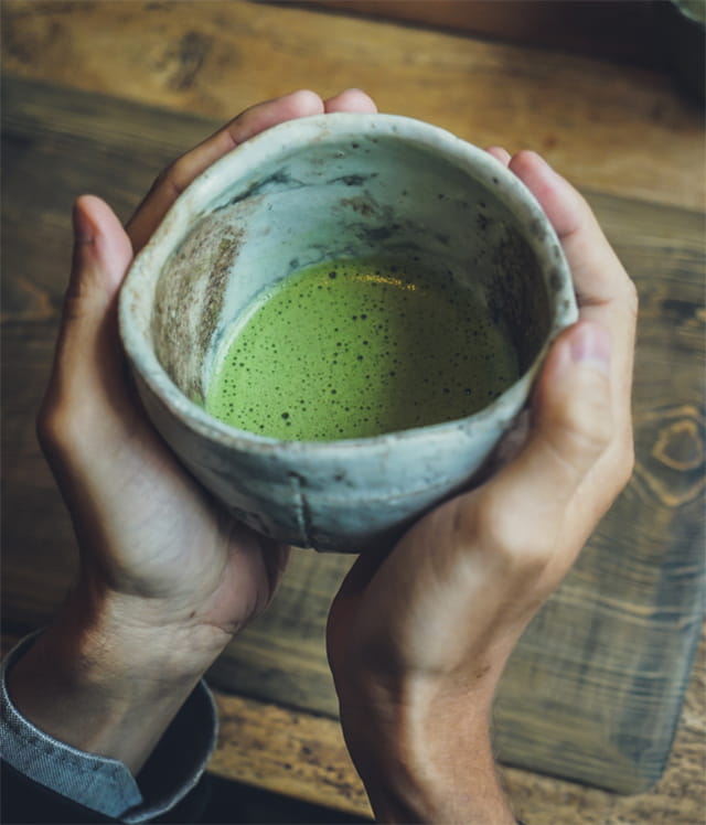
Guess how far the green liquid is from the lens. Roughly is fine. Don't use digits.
Four hundred twenty-eight millimetres
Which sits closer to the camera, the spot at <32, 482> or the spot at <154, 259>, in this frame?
The spot at <154, 259>
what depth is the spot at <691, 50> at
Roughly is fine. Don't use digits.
Five hundred fifty-eight millimetres
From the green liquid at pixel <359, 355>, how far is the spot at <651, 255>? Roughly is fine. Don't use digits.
One hundred fifty-two millimetres
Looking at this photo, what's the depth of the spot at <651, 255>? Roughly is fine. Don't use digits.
Five hundred twenty-five millimetres
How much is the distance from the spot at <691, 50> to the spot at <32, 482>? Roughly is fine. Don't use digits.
Three hundred six millimetres
